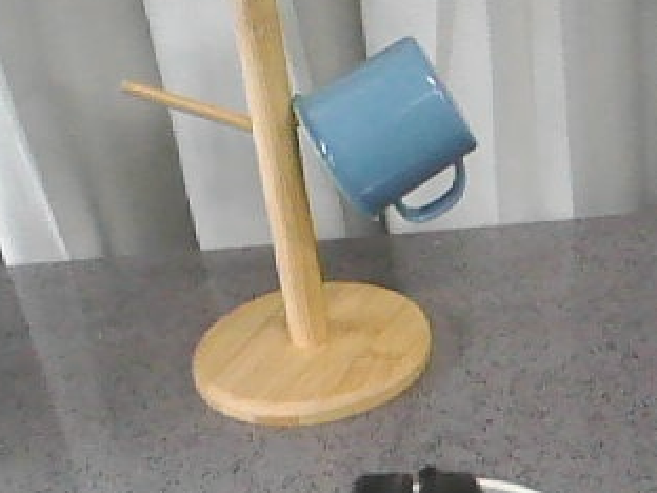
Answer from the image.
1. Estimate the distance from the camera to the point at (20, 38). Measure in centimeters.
67.0
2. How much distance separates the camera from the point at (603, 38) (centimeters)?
64.8
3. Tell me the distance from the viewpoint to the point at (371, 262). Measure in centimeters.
67.1
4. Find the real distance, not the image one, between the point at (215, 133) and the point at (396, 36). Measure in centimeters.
13.7
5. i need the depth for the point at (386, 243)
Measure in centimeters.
69.3
